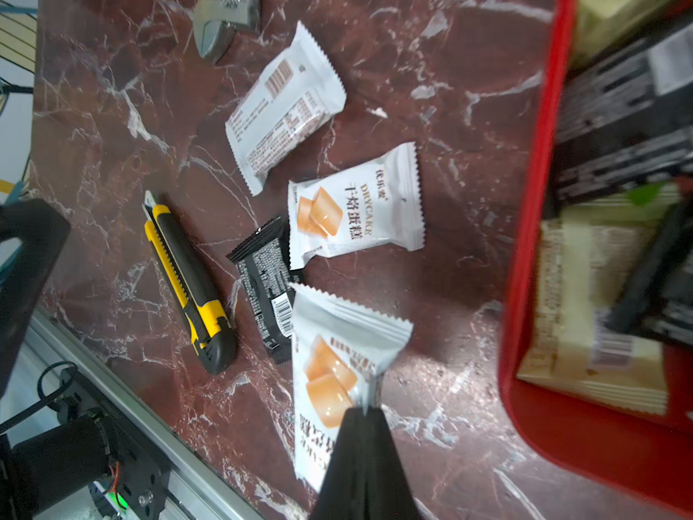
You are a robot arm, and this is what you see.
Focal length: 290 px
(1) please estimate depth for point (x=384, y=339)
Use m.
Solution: 0.096 m.
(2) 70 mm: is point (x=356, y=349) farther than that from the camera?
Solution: Yes.
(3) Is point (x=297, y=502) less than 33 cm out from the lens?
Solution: Yes.
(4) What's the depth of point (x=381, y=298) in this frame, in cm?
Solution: 18.0 cm.
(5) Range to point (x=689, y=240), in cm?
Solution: 9.5 cm.
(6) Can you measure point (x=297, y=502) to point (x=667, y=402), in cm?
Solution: 23.2 cm.
